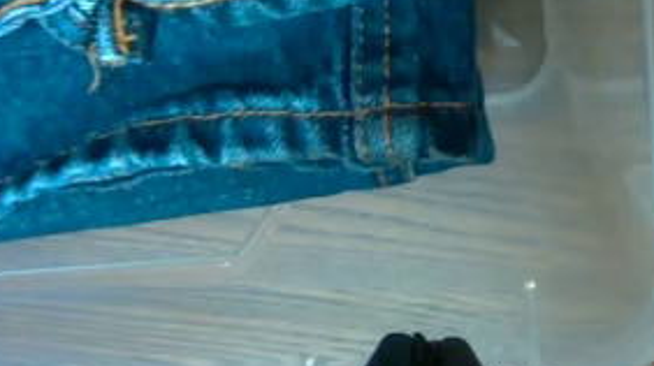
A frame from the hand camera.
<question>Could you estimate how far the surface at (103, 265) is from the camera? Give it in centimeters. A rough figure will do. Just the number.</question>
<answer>32</answer>
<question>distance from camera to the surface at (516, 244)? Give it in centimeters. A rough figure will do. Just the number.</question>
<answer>28</answer>
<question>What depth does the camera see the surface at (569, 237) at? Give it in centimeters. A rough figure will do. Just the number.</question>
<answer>27</answer>
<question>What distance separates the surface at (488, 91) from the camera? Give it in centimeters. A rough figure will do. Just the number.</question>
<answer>25</answer>
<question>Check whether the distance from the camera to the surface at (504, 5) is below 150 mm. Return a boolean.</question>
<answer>false</answer>
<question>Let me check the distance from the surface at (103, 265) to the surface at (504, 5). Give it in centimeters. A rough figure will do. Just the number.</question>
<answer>19</answer>
